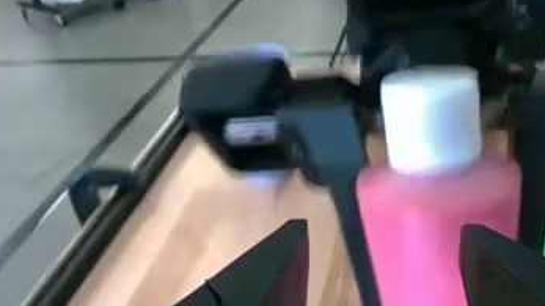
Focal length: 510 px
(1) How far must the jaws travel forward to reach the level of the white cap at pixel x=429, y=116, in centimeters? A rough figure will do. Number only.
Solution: 4
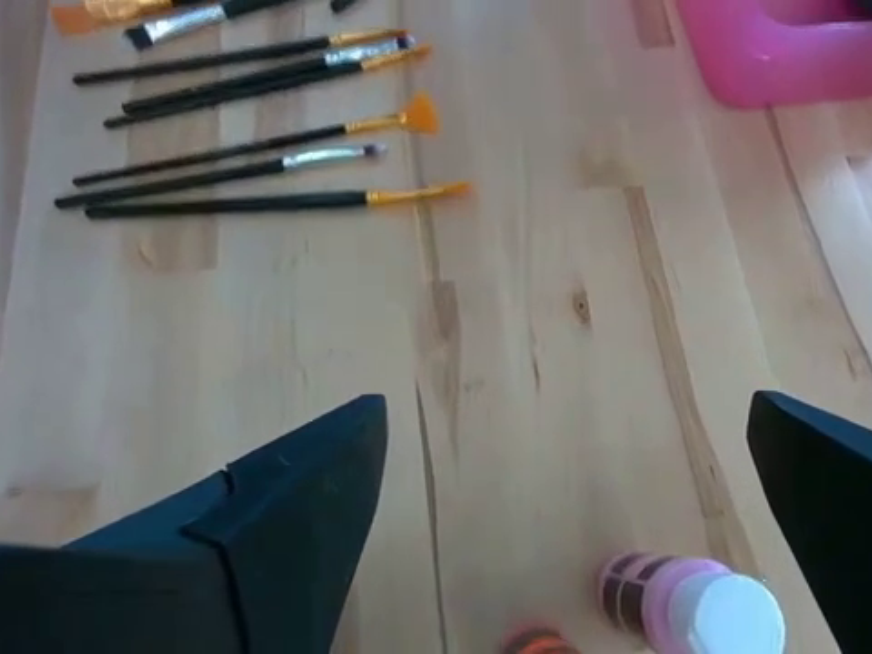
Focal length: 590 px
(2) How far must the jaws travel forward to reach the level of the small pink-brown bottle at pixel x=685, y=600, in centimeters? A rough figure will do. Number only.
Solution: 4
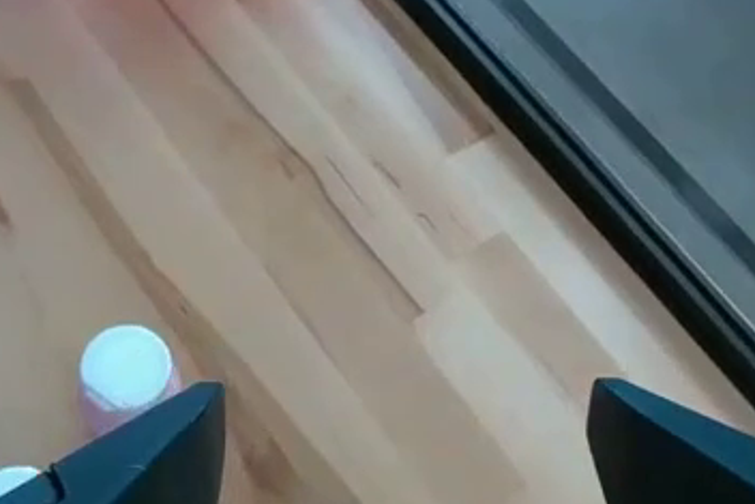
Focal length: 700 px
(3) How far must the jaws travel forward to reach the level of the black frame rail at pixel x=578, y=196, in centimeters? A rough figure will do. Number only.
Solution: 31
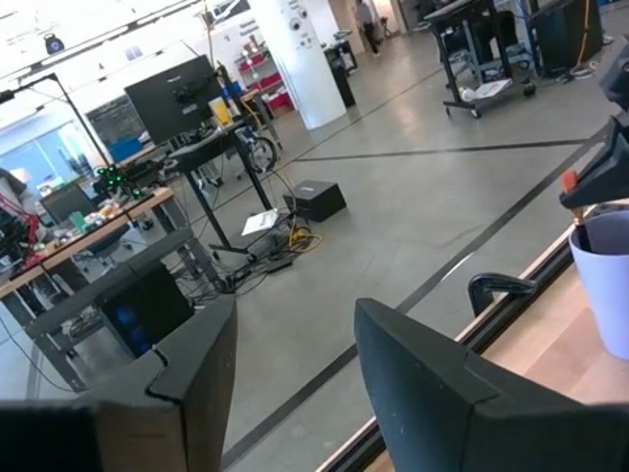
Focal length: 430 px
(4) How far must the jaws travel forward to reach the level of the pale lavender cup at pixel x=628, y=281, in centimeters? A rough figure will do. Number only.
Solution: 23
